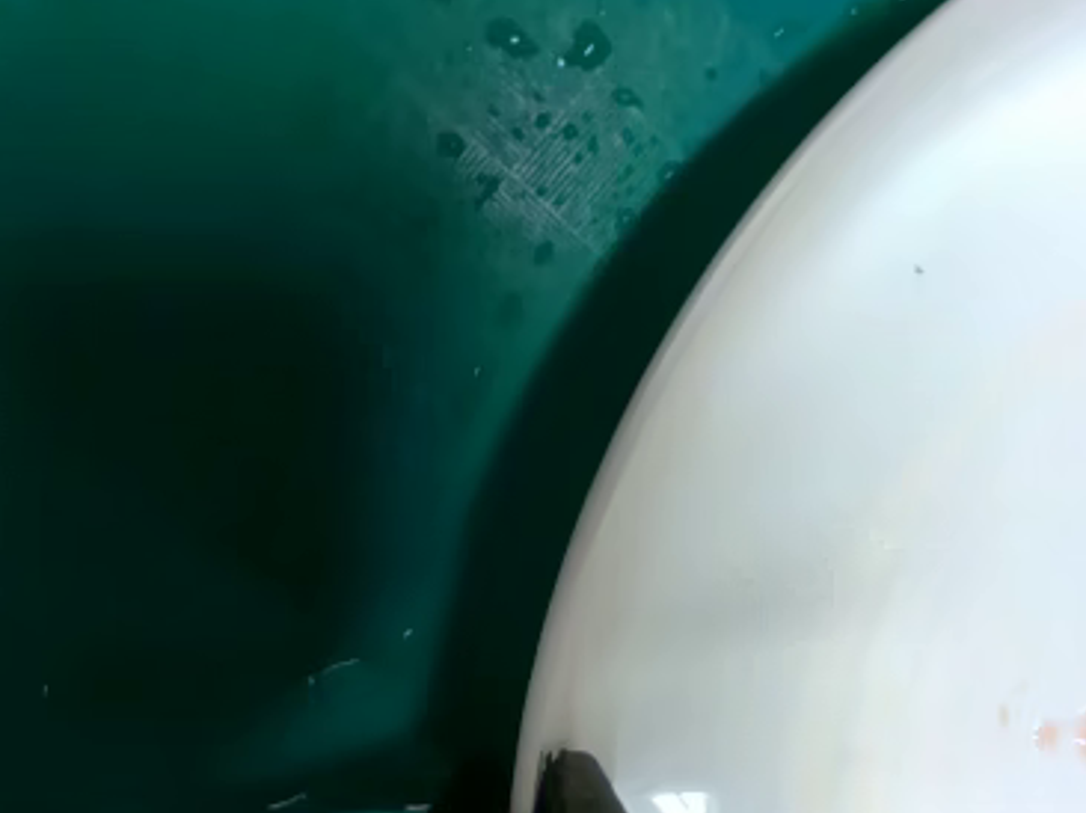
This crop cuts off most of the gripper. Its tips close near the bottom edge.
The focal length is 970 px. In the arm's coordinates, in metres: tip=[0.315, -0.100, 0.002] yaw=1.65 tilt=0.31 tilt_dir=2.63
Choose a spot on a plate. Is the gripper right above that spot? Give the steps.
Plate: pixel (1007, 488)
Going straight down, the gripper lands at: (507, 766)
Gap right in the image ≈ 0.053 m
Gap up in the image ≈ 0.028 m
Image right, in the arm's axes = (cos(yaw), sin(yaw)) = (cos(1.65), sin(1.65)) = (-0.079, 0.997)
Image up, in the arm's axes = (-sin(yaw), cos(yaw)) = (-0.997, -0.079)
Move = gap right × image right + gap up × image up = 0.053 × (-0.079, 0.997) + 0.028 × (-0.997, -0.079) = (-0.032, 0.051) m
Goal = tip + move = (0.315, -0.100) + (-0.032, 0.051) = (0.283, -0.049) m
Distance to move = √((-0.032)² + 0.051²) = 0.060 m
Lined up (within 0.02 m)? 0.060 ≥ 0.02, so no
